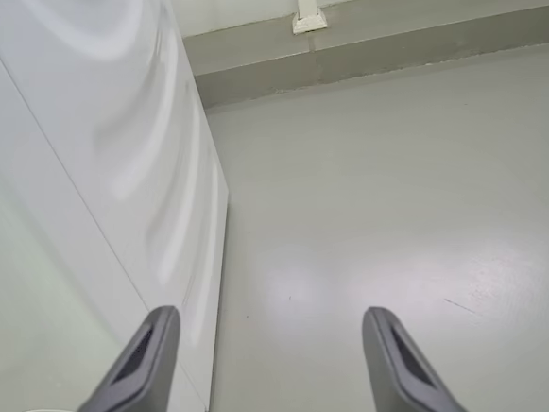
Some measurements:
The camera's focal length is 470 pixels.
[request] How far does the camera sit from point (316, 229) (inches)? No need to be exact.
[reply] The camera is 28 inches from point (316, 229).
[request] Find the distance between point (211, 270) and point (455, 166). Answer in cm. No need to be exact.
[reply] That's roughly 42 centimeters.
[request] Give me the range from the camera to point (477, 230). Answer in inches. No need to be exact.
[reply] Point (477, 230) sits about 25 inches away.
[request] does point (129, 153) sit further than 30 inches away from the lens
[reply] No
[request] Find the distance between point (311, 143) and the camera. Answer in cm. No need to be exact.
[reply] Looks like 90 centimeters.
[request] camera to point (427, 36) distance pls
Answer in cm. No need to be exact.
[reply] The camera is 101 centimeters from point (427, 36).
